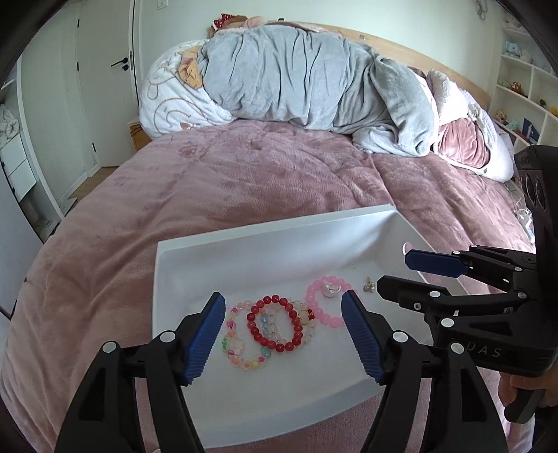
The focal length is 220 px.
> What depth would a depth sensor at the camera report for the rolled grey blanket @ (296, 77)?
547 mm
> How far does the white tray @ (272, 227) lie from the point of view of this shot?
214 mm
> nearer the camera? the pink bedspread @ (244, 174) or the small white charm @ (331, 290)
The small white charm
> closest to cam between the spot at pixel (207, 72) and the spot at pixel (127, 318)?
The spot at pixel (127, 318)
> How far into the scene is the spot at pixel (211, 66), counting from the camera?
484 mm
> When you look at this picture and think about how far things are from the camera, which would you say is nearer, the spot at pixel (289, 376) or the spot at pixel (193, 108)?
The spot at pixel (289, 376)
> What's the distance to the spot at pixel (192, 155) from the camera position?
486 mm
